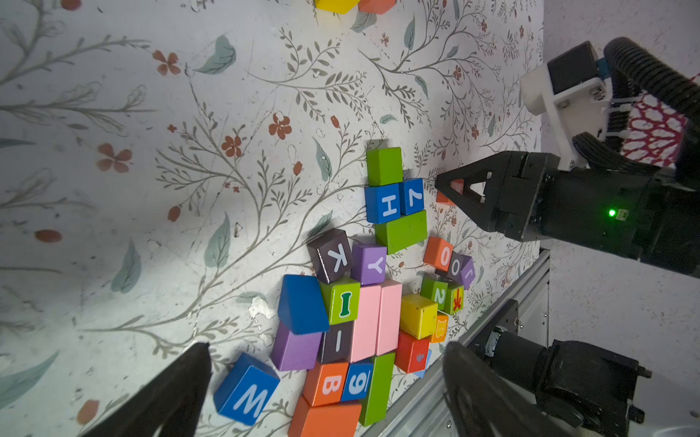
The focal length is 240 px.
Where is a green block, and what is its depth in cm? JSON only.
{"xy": [404, 231], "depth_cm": 24.0}
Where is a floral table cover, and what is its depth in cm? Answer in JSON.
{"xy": [193, 120], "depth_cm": 14.6}
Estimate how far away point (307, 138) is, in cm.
19.0
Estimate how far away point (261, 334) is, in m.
0.18
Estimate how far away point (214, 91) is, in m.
0.15
